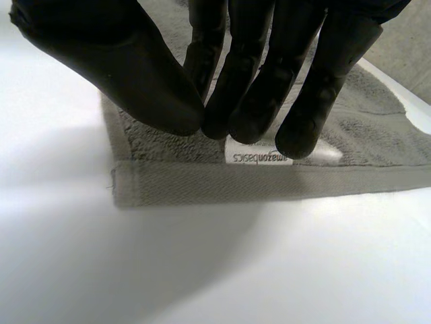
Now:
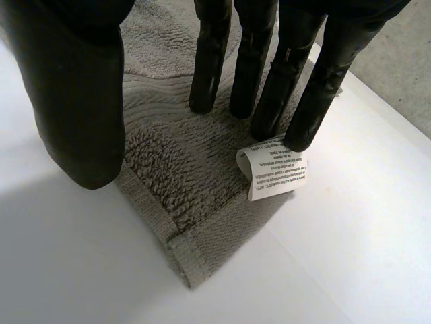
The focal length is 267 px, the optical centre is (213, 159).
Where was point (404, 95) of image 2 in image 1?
out of view
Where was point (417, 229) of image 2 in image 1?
out of view
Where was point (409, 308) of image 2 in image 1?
out of view
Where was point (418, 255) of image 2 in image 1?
out of view
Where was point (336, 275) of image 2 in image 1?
out of view
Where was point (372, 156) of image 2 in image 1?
out of view
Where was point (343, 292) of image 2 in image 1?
out of view
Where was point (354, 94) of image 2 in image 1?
out of view
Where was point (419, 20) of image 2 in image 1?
out of view
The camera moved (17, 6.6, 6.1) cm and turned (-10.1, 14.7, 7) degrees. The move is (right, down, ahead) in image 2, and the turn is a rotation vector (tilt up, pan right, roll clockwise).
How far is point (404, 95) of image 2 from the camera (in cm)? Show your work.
In image 1: out of view, so can't triangulate
Depth: about 51.9 cm
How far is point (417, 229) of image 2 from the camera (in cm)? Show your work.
In image 1: out of view, so can't triangulate
Depth: about 20.9 cm
